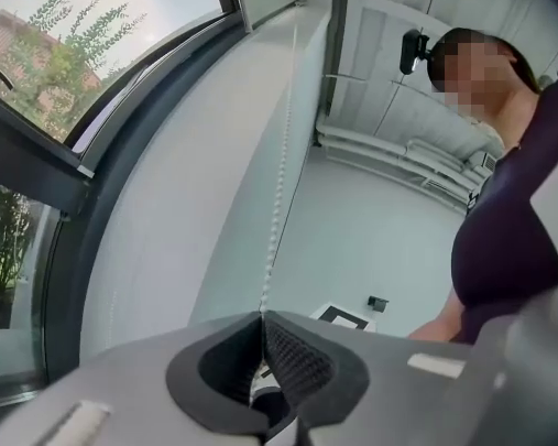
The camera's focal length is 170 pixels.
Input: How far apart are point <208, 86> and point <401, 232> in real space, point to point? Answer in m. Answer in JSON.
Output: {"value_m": 2.286}
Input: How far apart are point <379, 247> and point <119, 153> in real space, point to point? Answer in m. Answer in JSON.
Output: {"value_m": 2.172}
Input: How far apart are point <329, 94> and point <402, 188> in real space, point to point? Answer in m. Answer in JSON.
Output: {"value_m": 1.492}
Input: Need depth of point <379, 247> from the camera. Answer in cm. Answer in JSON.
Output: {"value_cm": 178.3}
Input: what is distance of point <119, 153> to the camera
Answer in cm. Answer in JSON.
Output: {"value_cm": 21.0}
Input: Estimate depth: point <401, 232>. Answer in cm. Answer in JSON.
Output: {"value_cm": 182.2}
